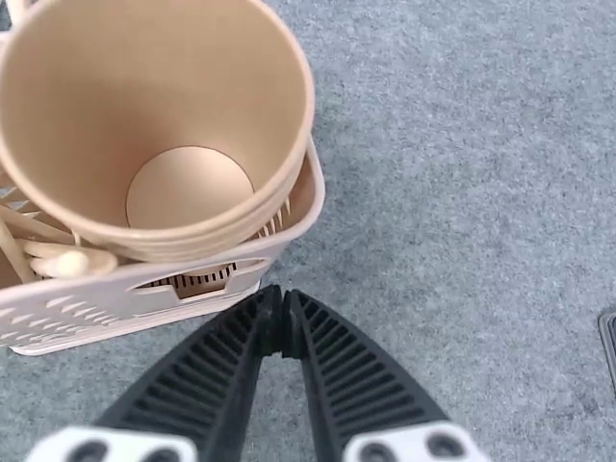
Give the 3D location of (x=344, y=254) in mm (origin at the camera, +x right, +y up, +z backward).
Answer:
(28, -18, -300)

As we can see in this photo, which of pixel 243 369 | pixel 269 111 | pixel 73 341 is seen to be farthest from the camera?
pixel 73 341

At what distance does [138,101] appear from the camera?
0.15 metres

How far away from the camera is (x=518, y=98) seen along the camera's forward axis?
1.211 feet

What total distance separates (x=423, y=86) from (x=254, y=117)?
24.1cm

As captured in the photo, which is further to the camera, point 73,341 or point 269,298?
point 73,341

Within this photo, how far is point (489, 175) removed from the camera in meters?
0.34

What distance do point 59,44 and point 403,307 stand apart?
24.7cm

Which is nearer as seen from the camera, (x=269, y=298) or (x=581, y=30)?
(x=269, y=298)

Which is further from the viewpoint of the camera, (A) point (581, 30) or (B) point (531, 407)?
(A) point (581, 30)

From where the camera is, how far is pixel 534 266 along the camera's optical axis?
12.88 inches

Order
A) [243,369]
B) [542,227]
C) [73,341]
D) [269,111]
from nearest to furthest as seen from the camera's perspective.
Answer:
[243,369] < [269,111] < [73,341] < [542,227]

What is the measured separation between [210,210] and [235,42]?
0.07 m

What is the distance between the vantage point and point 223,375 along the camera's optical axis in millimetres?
97

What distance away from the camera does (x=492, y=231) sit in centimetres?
32.8

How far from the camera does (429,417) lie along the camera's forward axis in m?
0.09

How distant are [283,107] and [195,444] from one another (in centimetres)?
9.4

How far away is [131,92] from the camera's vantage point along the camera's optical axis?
148 millimetres

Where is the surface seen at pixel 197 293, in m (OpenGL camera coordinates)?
(-0.053, -0.032, -0.216)

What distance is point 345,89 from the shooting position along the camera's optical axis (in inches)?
13.30

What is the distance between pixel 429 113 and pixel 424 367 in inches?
7.60

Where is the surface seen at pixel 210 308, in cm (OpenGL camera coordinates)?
(-5.4, -4.6, -25.3)

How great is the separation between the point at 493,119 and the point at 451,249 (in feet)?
0.40
